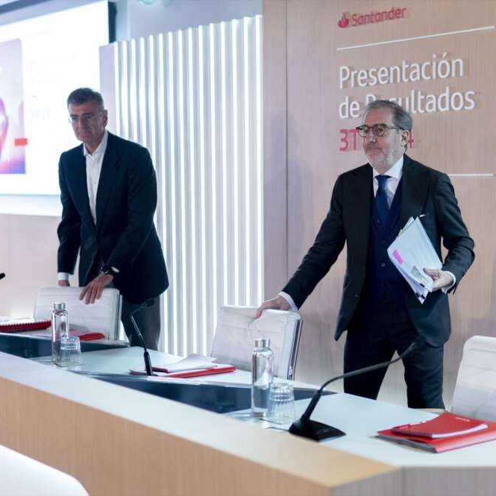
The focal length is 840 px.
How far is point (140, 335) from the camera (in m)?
2.961
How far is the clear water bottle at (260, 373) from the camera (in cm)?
247.7
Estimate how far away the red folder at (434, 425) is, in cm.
217.8
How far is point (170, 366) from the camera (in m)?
3.133
